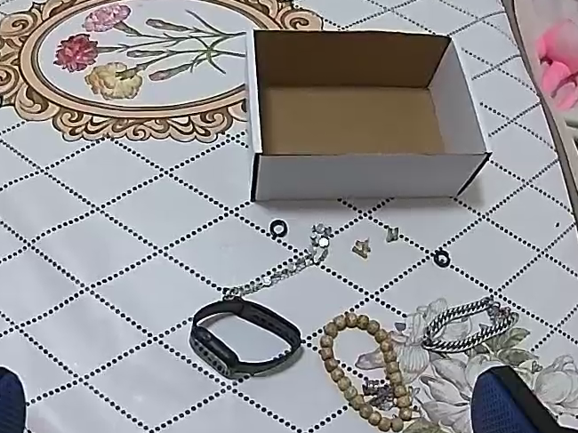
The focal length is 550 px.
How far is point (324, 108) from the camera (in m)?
0.47
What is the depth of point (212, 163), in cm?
44.9
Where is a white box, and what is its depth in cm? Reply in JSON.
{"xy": [351, 115], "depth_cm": 47.2}
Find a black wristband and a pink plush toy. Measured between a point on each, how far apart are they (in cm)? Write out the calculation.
Black wristband: pixel (212, 351), depth ≈ 37.1 cm
Pink plush toy: pixel (568, 46), depth ≈ 82.8 cm
Gap across the image ≈ 72.0 cm
Depth gap = 82.8 − 37.1 = 45.7 cm
Straight-line distance = √(gap across the image² + depth gap²) = √(72.0² + 45.7²) = 85.3 cm
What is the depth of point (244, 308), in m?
0.39
